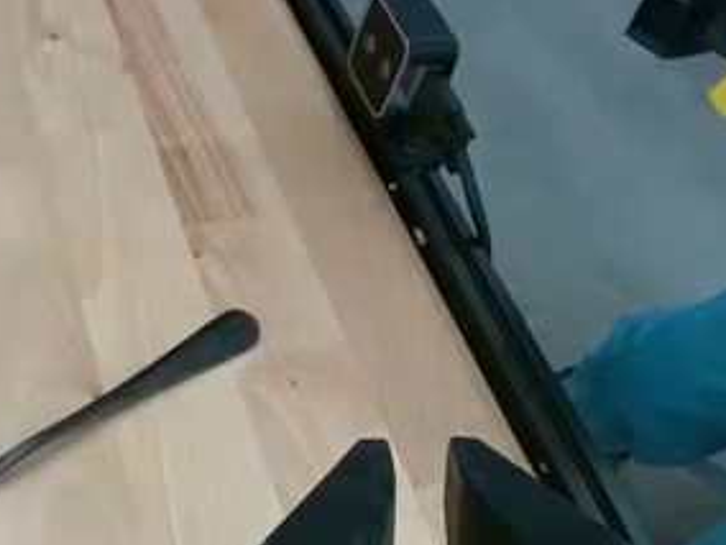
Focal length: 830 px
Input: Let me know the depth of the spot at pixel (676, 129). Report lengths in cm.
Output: 185.3 centimeters
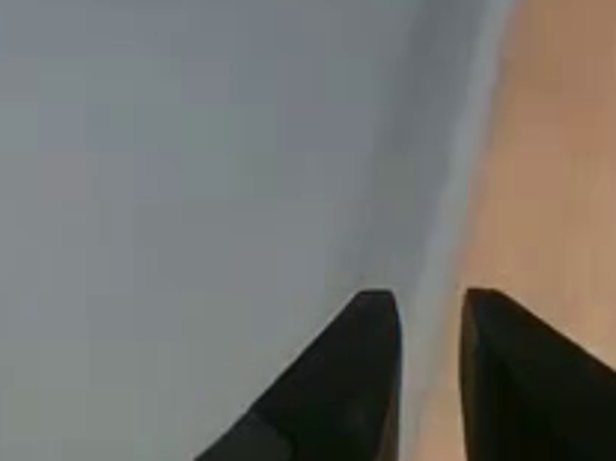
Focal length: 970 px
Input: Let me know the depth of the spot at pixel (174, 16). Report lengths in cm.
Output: 35.0 centimeters
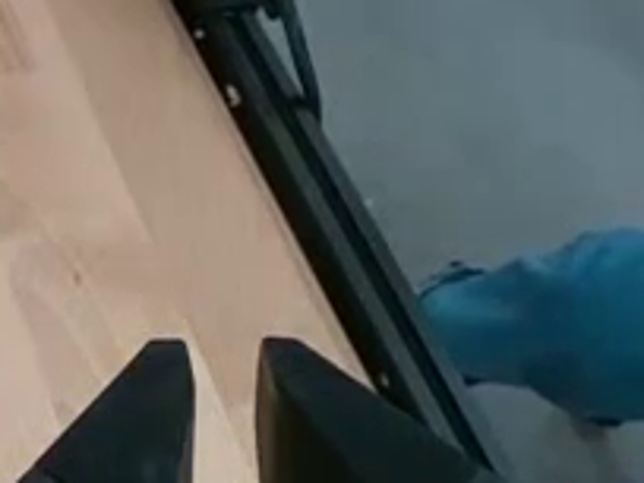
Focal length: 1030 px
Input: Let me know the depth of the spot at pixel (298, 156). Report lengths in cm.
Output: 36.2 centimeters
